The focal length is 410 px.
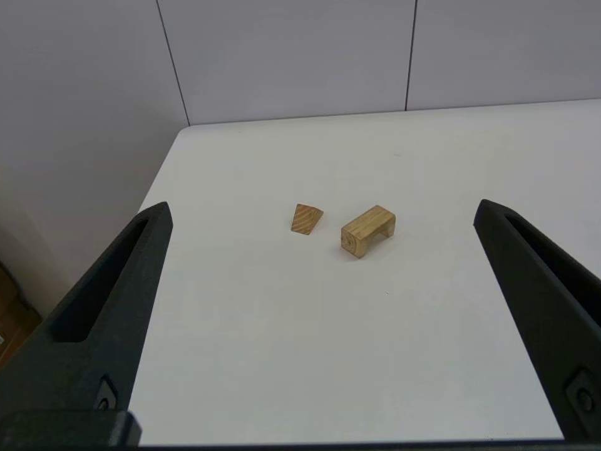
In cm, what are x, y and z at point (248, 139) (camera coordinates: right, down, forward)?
(-8.8, -14.7, 69.1)

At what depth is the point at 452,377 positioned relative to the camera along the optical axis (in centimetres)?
33.9

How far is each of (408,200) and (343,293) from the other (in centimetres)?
18.2

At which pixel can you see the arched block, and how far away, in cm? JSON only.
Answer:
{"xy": [368, 230], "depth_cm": 44.4}

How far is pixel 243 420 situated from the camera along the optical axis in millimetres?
323

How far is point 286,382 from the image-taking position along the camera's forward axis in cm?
34.6

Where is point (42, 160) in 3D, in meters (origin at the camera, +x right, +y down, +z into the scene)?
(-0.515, -0.131, 0.802)

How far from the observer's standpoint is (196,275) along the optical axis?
45.2cm

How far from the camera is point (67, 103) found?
0.724 m

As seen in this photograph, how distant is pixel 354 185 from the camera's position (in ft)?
1.857

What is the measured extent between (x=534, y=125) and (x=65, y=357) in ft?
2.467

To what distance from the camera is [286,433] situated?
0.313 metres

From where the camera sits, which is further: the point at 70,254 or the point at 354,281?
the point at 70,254

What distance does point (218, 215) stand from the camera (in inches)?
21.02

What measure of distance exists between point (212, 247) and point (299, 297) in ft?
0.440

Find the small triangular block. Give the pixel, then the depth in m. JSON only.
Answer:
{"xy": [305, 220], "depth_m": 0.493}

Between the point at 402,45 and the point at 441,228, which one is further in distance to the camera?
the point at 402,45

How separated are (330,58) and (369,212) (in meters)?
0.338

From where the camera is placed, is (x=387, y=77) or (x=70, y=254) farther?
(x=70, y=254)
